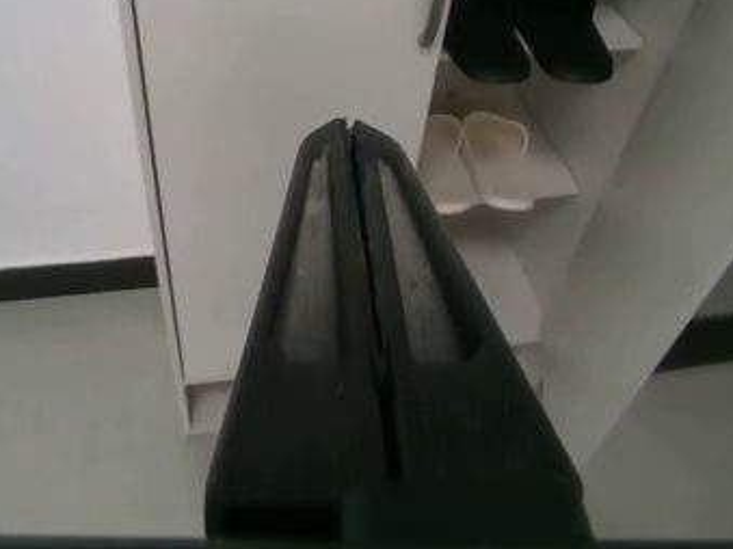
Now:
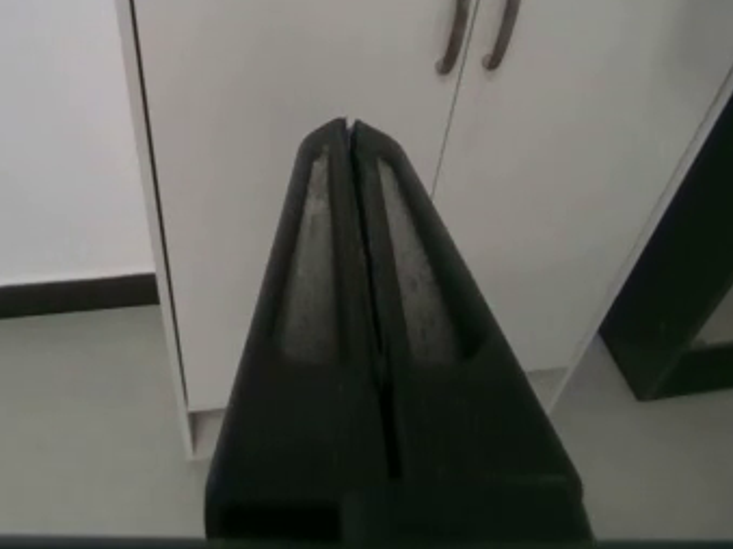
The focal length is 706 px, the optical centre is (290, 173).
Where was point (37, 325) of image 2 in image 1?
[38, 308]
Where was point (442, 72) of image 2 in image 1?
[423, 45]
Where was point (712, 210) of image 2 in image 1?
hidden
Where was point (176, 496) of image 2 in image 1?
[173, 472]
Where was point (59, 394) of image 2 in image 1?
[60, 374]
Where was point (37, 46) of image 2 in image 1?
[38, 31]
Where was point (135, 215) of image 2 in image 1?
[133, 198]
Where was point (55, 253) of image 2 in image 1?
[55, 237]
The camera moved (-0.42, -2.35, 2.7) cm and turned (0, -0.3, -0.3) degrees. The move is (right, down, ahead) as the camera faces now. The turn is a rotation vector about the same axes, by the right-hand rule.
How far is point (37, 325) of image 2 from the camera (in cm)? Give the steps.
Same point in image 1: (38, 308)
Lens distortion: small
Without the rotation = (38, 308) rotated by (0, 0.3, 0.3) degrees = (41, 306)
Parallax in y = 306 - 325 = -19 px
Pixels from centre = 306 - 173 = 133 px
Depth = (focal length · move down - pixels from centre · move ahead) / parallax = (706 · (-2.35) - 133 · 2.7) / (-19) = (-1659.1 - 359.1) / (-19) = -2018.2 / (-19) = 106.2 cm
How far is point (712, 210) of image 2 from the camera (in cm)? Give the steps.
Same point in image 1: hidden, so can't triangulate
Depth by eye ≈ 82.5 cm
